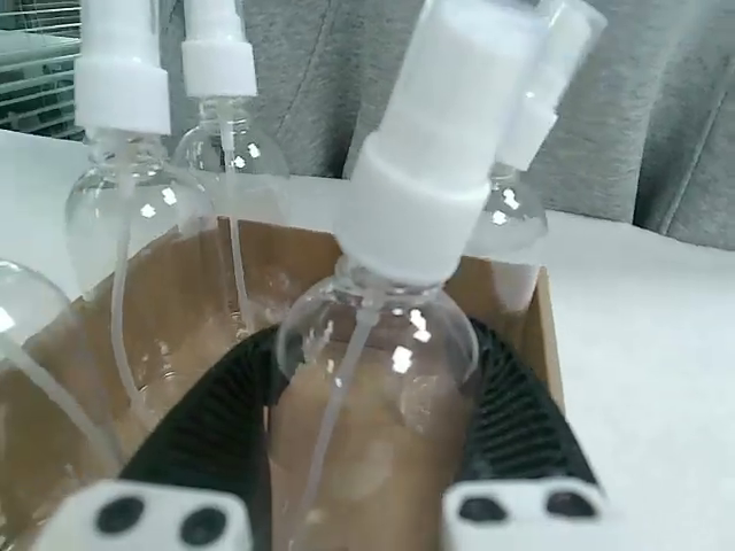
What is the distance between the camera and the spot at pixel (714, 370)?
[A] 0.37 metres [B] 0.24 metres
B
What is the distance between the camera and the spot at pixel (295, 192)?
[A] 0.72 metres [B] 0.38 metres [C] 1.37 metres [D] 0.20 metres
B
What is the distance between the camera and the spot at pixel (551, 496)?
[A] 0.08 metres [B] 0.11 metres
A
